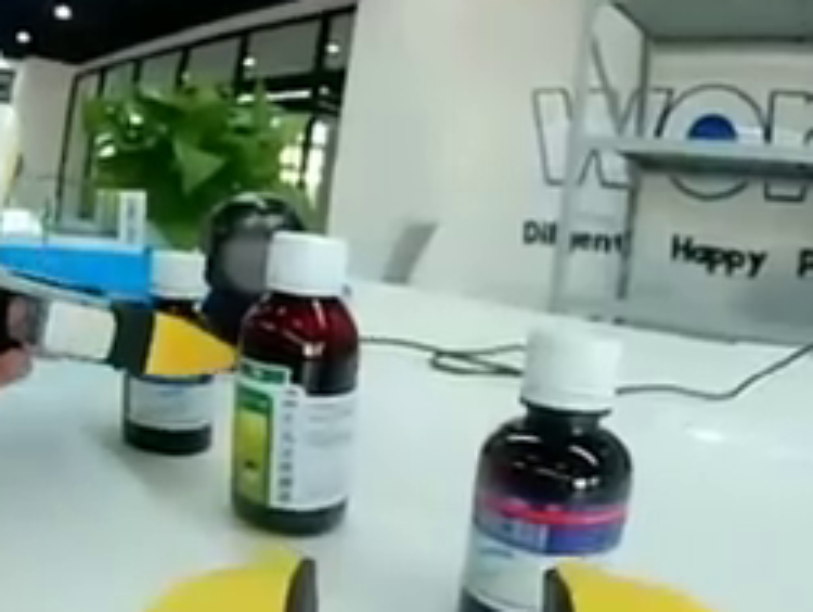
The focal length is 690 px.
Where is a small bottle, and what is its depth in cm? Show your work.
Pixel: (300, 340)
Edge pixels: (239, 379), (356, 386)
Size in pixels = sqrt((356 - 239)^2 + (386 - 379)^2) = 117 px
Physical size ≈ 4.4 cm
Distance from the camera = focal length * physical size / size in pixels = 690 * 4.4 / 117 = 25.9 cm
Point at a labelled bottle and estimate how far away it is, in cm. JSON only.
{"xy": [170, 411], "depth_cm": 30.7}
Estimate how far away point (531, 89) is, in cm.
315.9
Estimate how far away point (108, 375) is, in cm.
43.3
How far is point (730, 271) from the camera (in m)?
2.57
